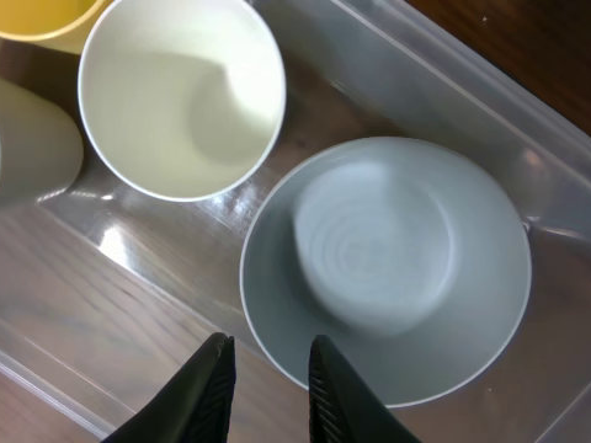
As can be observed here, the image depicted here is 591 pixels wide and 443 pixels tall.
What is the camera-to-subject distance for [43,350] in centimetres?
25.1

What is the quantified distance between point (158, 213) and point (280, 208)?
83 millimetres

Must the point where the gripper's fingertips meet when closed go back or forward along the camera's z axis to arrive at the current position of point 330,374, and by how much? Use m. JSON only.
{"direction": "back", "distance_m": 0.018}

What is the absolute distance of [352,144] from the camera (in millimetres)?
172

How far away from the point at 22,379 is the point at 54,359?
29 mm

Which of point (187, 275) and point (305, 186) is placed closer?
point (305, 186)

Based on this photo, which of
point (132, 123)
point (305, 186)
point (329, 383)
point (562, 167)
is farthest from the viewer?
point (562, 167)

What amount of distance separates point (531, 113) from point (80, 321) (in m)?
0.293

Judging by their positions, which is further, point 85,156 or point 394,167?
point 85,156

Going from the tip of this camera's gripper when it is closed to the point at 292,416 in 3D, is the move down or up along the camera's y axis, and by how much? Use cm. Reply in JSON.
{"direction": "down", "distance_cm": 9.1}

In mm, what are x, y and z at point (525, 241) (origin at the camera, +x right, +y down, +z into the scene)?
(90, 8, 162)

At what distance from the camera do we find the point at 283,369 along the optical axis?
18.3 cm

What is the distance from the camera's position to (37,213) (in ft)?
0.772

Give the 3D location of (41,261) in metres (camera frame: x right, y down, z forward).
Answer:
(-0.161, 0.025, 0.241)

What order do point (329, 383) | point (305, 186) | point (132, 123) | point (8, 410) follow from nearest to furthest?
point (329, 383) < point (132, 123) < point (305, 186) < point (8, 410)

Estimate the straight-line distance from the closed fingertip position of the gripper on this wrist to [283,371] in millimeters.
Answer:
94

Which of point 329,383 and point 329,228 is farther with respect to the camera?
point 329,228

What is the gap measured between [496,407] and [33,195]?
0.289 meters

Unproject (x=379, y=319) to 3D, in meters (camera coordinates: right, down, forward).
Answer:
(0.047, 0.055, 0.230)

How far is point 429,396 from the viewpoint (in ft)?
0.604

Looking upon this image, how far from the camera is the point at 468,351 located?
188mm

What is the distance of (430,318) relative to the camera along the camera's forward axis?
0.218 metres

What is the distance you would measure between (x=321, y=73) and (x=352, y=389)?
0.185 meters

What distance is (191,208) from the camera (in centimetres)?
23.3

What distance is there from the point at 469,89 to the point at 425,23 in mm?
42

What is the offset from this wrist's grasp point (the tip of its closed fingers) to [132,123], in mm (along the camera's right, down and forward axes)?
(-60, -75, 65)

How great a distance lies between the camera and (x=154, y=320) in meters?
0.246
